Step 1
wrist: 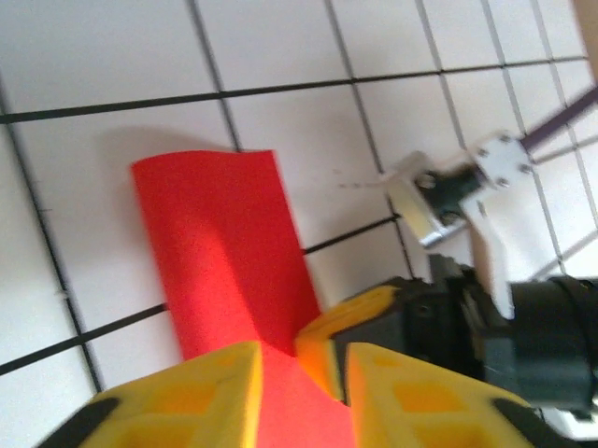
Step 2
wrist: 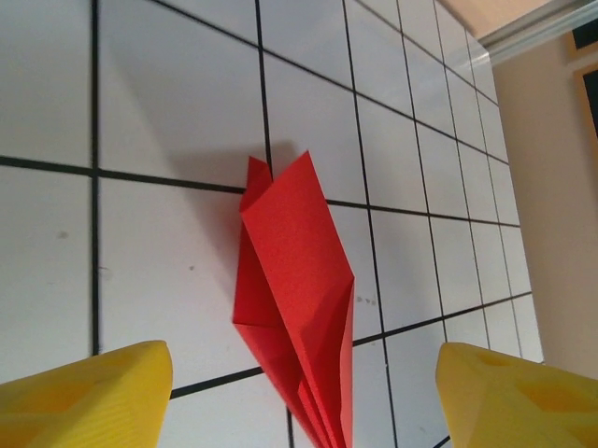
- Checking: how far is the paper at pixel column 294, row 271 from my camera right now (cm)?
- Roughly 20 cm
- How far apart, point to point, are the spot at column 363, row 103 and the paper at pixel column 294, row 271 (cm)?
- Roughly 19 cm
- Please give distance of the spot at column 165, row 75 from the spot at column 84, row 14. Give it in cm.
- Roughly 4 cm
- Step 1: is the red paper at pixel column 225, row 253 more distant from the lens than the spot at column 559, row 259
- No
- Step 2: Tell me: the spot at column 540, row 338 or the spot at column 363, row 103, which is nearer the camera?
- The spot at column 363, row 103
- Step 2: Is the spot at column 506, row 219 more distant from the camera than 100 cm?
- No
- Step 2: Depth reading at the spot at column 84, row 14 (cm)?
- Roughly 17 cm
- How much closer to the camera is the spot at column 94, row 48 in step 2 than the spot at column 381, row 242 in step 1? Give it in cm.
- 8 cm
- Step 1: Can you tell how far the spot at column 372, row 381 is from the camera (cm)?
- Roughly 7 cm
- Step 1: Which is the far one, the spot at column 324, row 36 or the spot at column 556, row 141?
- The spot at column 556, row 141
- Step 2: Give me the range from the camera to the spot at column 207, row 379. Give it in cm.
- Roughly 18 cm
